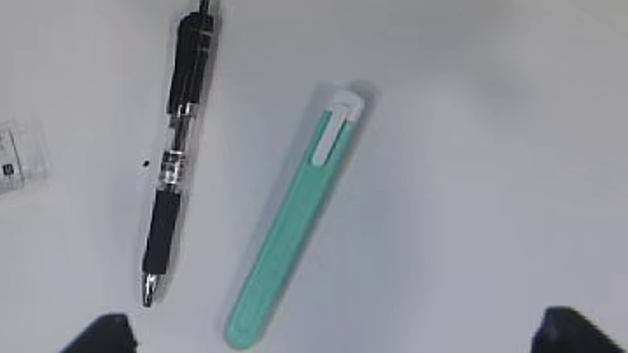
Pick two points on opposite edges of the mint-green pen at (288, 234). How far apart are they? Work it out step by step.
Physical span ≈ 12.7 cm
Edges: (236, 349), (353, 93)
Apparent span = √((353 − 236)² + (349 − 93)²) = 281 px
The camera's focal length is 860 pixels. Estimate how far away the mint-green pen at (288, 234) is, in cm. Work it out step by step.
Depth = focal length × physical span ÷ apparent span = 860 × 12.7 ÷ 281 = 38.9 cm
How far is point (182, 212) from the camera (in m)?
0.404
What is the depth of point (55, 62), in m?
0.419
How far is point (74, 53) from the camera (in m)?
0.417
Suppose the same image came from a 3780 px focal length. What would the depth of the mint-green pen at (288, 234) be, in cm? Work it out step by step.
Depth = focal length × physical span ÷ apparent span = 3780 × 12.7 ÷ 281 = 170.8 cm
